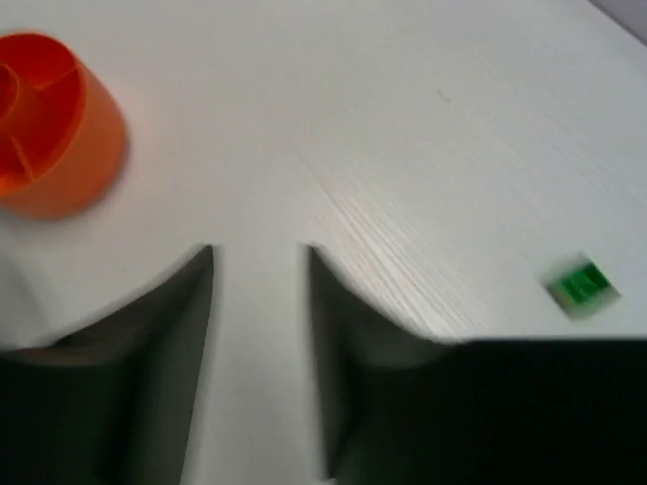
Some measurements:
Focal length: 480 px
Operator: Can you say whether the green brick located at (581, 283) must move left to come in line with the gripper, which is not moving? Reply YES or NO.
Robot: YES.
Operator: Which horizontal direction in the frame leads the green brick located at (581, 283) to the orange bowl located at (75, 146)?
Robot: Left.
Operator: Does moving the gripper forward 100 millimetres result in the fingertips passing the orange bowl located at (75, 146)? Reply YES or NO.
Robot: NO.
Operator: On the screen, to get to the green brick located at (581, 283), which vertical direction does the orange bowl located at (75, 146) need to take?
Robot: Down.
